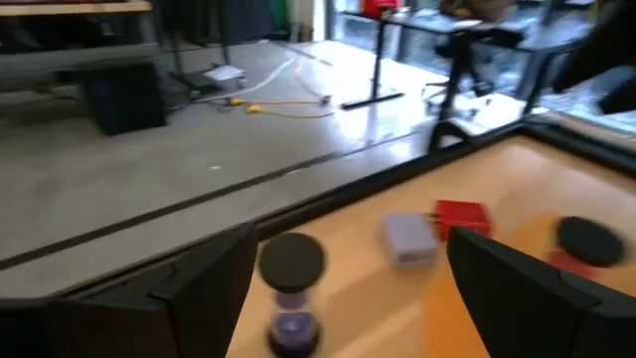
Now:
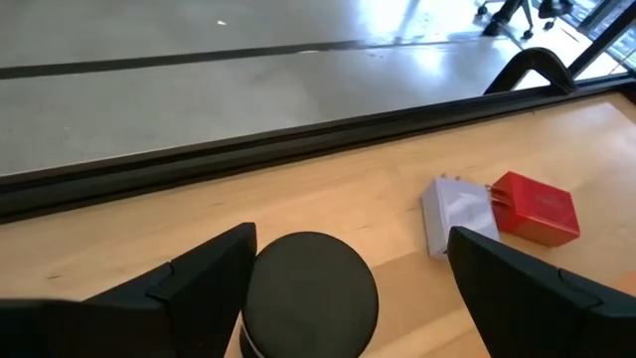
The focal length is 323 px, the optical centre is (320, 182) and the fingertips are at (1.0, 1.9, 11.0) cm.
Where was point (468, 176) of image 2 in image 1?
[410, 211]
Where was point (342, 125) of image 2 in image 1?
[312, 200]
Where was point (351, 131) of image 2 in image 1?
[319, 202]
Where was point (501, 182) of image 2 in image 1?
[435, 208]
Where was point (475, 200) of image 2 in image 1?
[415, 224]
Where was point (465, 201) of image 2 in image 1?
[407, 226]
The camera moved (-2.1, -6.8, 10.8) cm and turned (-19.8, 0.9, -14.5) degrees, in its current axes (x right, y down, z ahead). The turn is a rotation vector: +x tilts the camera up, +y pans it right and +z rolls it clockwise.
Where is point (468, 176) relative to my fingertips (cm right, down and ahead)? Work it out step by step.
Match in image 1: (410, 211)
Lens distortion: small
With the camera's turn undone = (410, 211) rotated by (19.8, -0.9, 14.5) degrees = (410, 121)
Shift in x = 410 − 468 = -58 px
Pixels from centre = 410 − 320 = 90 px
Depth = (focal length × move right − pixels from centre × move ahead) ÷ shift = (323 × (-2.1) − 90 × 10.8) ÷ (-58) = (-678.3 − 972) ÷ (-58) = -1650.3 ÷ (-58) = 28.5 cm
Right of the camera = (x − centre x) × depth ÷ focal length = (468 − 320) × 28.5 ÷ 323 = 13.1 cm
Down from the camera = (y − centre y) × depth ÷ focal length = (176 − 182) × 28.5 ÷ 323 = -0.5 cm
From the fingertips = (right, down, depth) − fingertips = (13.1, -0.5, 28.5) − (1.0, 1.9, 11.0) = (12.1, -2.4, 17.5) cm
Between the fingers? no
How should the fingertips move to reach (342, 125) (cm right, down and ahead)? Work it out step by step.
Match in image 1: (312, 200)
Lens distortion: small
With the camera's turn undone = (312, 200) rotated by (19.8, -0.9, 14.5) degrees = (317, 83)
Shift in y = 83 − 125 = -42 px
Pixels from centre = 83 − 182 = -99 px
Depth = (focal length × move down − pixels from centre × move ahead) ÷ shift = (323 × (-6.8) − (-99) × 10.8) ÷ (-42) = (-2196.4 − (-1069.2)) ÷ (-42) = -1127.2 ÷ (-42) = 26.8 cm
Right of the camera = (x − centre x) × depth ÷ focal length = (342 − 320) × 26.8 ÷ 323 = 1.8 cm
Down from the camera = (y − centre y) × depth ÷ focal length = (125 − 182) × 26.8 ÷ 323 = -4.7 cm
From the fingertips = (right, down, depth) − fingertips = (1.8, -4.7, 26.8) − (1.0, 1.9, 11.0) = (0.8, -6.6, 15.8) cm
Between the fingers? no
